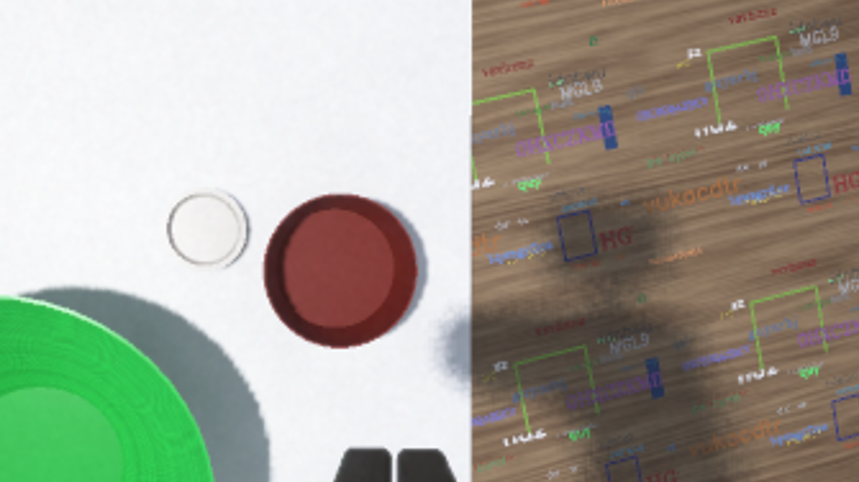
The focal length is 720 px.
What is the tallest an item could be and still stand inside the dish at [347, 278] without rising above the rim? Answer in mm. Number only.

41

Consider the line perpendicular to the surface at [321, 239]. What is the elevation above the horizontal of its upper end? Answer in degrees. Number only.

90

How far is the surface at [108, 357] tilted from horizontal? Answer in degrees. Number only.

54

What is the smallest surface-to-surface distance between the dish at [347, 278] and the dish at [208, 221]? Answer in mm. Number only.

21

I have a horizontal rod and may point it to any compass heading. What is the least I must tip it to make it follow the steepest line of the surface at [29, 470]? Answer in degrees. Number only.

0

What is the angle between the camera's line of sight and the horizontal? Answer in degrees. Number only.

77

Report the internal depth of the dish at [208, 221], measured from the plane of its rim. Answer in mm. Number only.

7

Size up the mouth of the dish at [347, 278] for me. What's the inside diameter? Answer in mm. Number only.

99

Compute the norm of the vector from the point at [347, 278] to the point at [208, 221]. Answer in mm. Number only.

104

